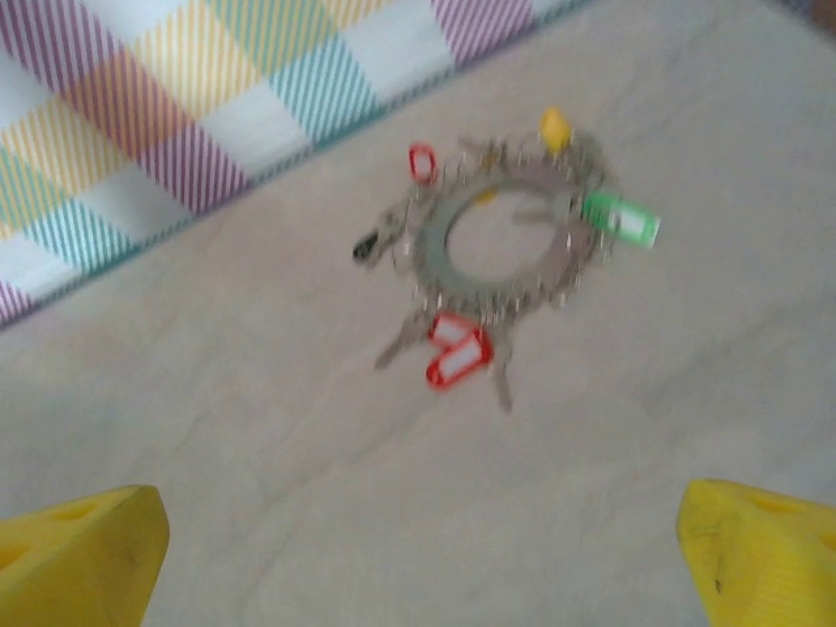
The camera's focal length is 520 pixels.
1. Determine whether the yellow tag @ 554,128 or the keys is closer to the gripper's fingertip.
The keys
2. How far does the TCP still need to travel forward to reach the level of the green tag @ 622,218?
25.6 centimeters
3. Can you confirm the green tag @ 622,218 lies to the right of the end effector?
Yep
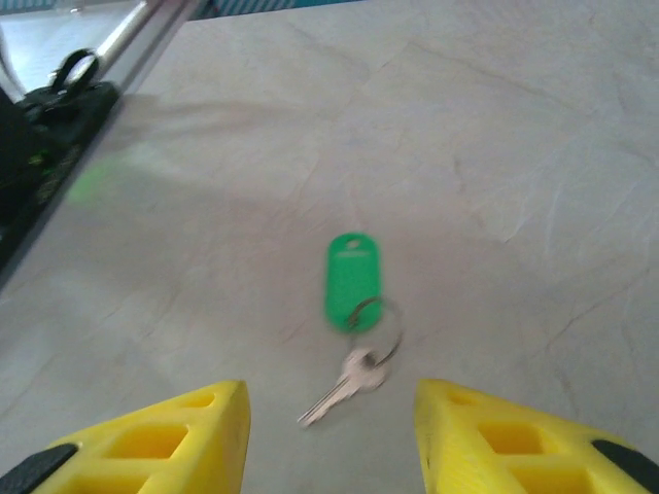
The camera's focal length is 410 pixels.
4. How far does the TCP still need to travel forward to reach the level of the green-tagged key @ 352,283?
6.9 centimeters
